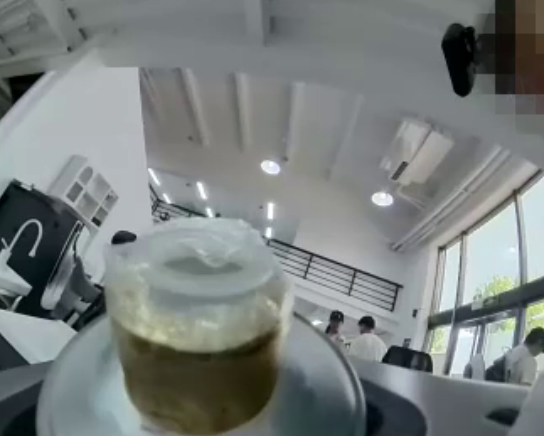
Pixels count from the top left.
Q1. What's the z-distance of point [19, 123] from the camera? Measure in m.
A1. 1.22

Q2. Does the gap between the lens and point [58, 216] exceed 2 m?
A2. no

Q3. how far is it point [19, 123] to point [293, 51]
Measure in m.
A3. 2.00

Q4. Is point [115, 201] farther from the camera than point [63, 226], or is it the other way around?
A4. point [115, 201]

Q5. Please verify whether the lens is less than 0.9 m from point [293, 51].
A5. no

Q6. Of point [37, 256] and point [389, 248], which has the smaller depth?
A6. point [37, 256]

